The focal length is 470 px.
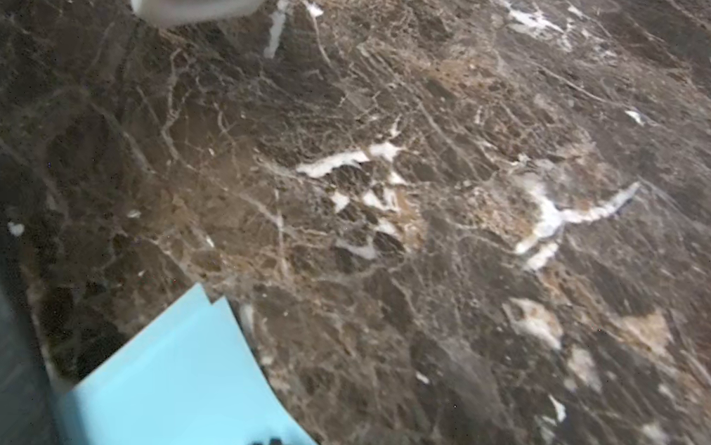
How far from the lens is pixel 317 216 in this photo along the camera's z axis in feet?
0.475

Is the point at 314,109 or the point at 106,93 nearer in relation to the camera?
the point at 106,93

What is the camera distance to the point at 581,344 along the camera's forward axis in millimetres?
151

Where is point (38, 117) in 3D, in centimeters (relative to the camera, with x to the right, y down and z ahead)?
(-9.9, -3.1, 13.0)

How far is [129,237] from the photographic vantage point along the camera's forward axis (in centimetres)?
12.0

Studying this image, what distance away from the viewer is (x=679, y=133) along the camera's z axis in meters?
0.230

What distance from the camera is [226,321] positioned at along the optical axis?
0.113 meters

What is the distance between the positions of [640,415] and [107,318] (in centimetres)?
14.0

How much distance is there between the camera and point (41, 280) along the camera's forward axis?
0.106 m

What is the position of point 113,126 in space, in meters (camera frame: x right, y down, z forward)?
(-0.078, -0.029, 0.138)

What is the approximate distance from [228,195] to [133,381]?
0.195ft

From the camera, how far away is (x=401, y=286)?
0.141 m

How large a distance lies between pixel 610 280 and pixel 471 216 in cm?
4.5

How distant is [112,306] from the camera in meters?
0.109

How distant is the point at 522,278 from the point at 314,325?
6.9 centimetres

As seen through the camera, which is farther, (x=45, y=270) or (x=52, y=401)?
(x=45, y=270)

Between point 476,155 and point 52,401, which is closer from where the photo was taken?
point 52,401

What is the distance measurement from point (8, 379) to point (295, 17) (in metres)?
0.173

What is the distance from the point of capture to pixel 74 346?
0.332ft

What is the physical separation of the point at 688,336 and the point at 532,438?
6.8 cm

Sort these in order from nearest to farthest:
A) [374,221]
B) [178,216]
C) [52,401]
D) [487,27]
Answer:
[52,401] < [178,216] < [374,221] < [487,27]

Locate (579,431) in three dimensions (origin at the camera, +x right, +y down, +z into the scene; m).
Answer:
(0.054, 0.049, 0.136)

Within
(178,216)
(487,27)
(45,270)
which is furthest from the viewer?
(487,27)
